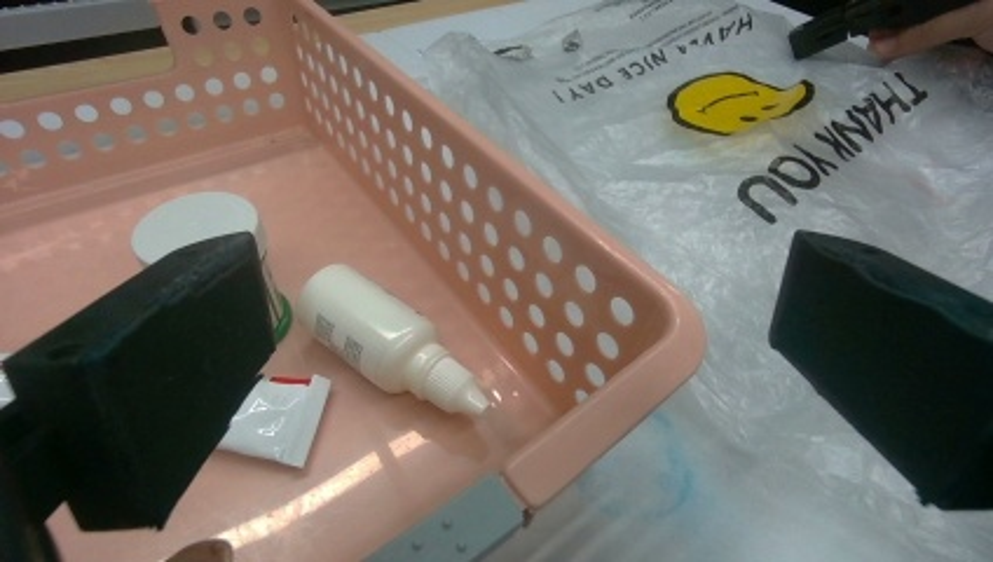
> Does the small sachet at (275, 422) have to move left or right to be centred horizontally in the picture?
right
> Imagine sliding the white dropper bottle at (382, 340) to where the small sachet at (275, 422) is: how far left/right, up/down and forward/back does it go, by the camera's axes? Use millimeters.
left: 38, then down: 29, then back: 2
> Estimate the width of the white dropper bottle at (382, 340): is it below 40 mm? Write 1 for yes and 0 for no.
1
